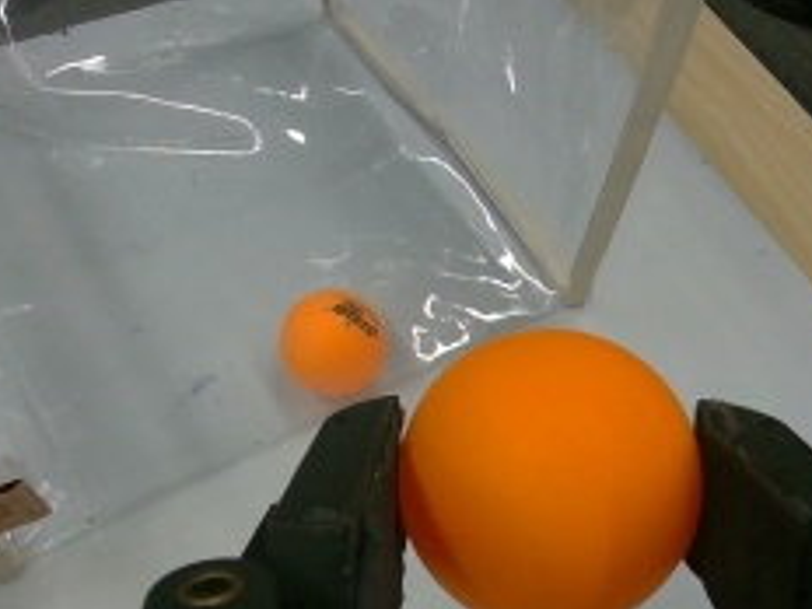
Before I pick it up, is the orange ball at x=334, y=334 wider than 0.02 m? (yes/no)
yes
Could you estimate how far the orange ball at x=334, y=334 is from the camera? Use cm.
about 27.3 cm
